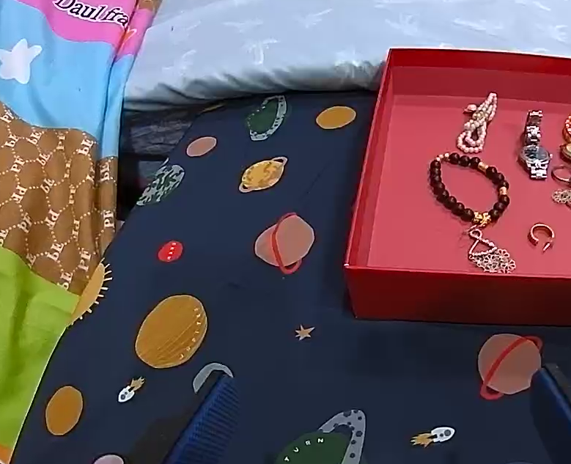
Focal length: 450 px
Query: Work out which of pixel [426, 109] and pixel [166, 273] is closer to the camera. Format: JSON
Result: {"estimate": "pixel [166, 273]"}
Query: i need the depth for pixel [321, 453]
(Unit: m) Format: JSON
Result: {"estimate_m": 0.208}
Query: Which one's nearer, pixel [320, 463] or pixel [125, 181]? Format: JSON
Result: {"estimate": "pixel [320, 463]"}
